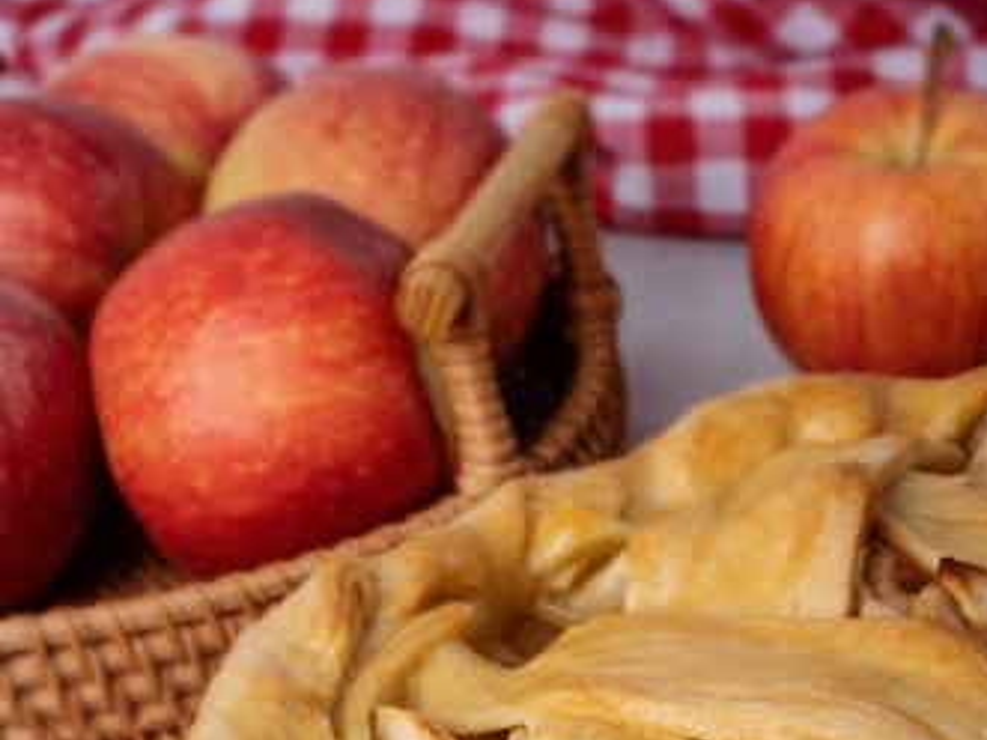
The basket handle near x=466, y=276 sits 0.729 metres from the camera.
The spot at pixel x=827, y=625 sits 0.656 metres from the camera.
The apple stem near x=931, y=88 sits 0.854 metres from the camera.
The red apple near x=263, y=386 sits 0.745 metres from the camera.
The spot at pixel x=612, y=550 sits 0.695 metres from the camera.
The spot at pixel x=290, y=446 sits 0.748 metres from the camera.
